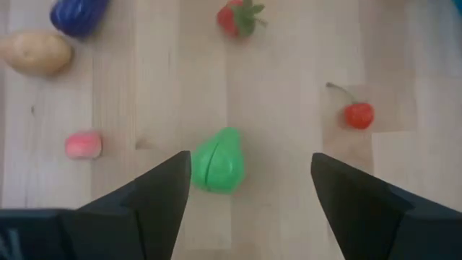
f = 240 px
- the cherry at (359, 114) forward offset from fingertips along the gripper's axis: 11.2 cm
- the cherry at (359, 114) L-R distance from jaws: Right: 10.9 cm
